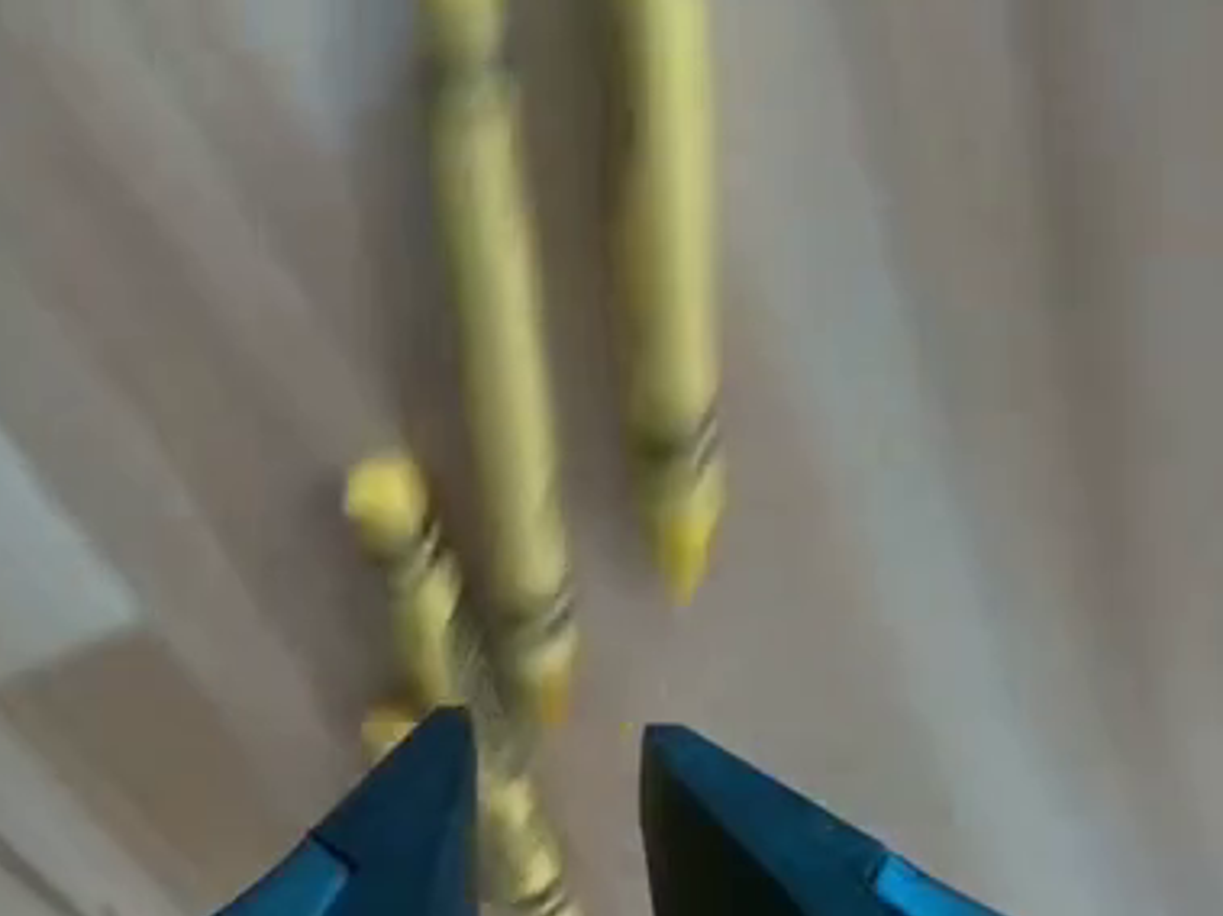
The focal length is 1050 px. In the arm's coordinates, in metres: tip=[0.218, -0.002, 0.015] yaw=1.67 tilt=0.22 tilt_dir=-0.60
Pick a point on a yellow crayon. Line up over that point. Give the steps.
Yellow crayon: pixel (669, 179)
Going straight down, the gripper lands at: (596, 608)
Gap right in the image ≈ 0.004 m
Gap up in the image ≈ 0.054 m
Image right, in the arm's axes = (cos(yaw), sin(yaw)) = (cos(1.67), sin(1.67)) = (-0.099, 0.995)
Image up, in the arm's axes = (-sin(yaw), cos(yaw)) = (-0.995, -0.099)
Move = gap right × image right + gap up × image up = 0.004 × (-0.099, 0.995) + 0.054 × (-0.995, -0.099) = (-0.054, -0.001) m
New position = tip + move = (0.218, -0.002) + (-0.054, -0.001) = (0.164, -0.003) m
Distance to move = √((-0.054)² + (-0.001)²) = 0.054 m
Already lined up (within 0.02 m)? 0.054 ≥ 0.02, so no
